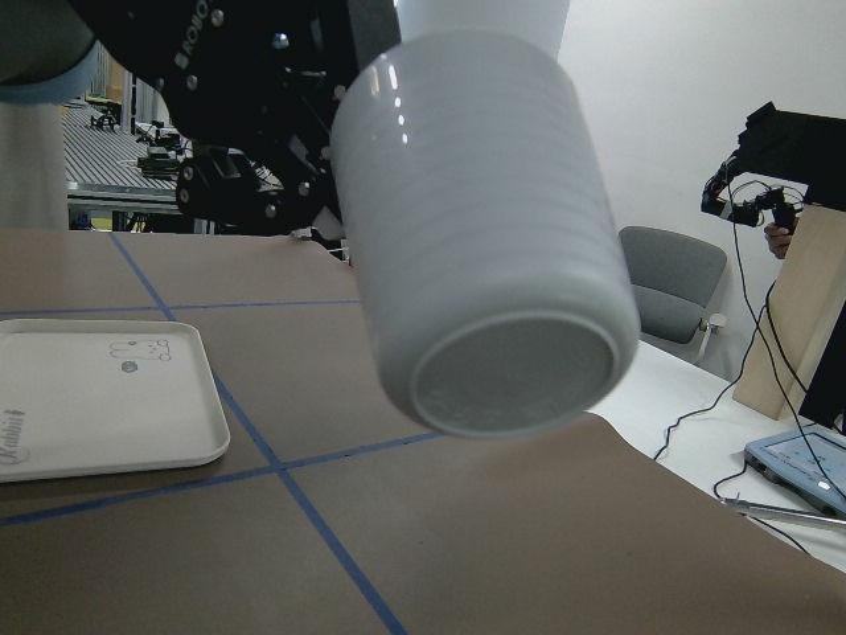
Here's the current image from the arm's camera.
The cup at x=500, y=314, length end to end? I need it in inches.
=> 4.6 inches
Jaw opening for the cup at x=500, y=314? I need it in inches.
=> 2.7 inches
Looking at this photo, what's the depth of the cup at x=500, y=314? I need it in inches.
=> 5.4 inches
